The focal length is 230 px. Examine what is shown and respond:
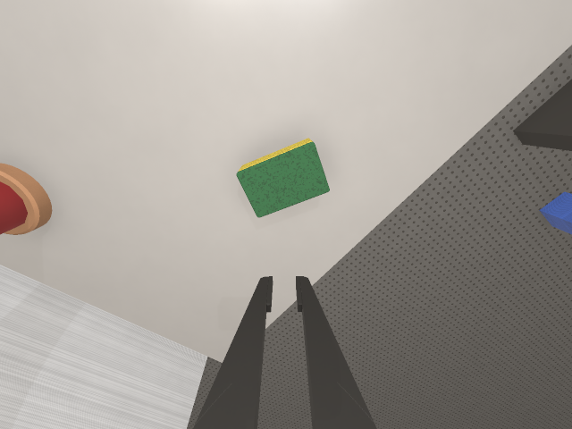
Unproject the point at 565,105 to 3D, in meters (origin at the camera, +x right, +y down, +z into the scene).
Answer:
(1.175, -0.460, 0.949)

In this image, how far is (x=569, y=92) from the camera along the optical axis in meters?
0.96

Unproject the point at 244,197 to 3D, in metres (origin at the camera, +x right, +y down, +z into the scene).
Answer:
(-0.055, -0.022, 0.297)

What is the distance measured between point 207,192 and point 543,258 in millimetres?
2062

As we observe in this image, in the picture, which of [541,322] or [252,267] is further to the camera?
[541,322]

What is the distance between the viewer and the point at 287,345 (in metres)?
1.68

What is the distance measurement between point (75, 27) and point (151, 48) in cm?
7.1

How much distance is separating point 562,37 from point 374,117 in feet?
0.65

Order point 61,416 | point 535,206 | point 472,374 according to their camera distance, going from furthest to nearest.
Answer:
point 472,374, point 535,206, point 61,416

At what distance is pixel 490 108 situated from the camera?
26.0 cm

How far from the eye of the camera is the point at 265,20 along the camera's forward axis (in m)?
0.22

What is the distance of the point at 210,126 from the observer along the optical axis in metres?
0.26

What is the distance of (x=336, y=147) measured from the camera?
0.27 metres

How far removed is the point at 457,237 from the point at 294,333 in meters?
1.23

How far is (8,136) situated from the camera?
25.9 centimetres

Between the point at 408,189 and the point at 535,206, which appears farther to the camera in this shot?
the point at 535,206

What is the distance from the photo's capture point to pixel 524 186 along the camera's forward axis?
1202 mm

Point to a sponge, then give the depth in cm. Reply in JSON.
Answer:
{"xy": [283, 178], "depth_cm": 24.6}
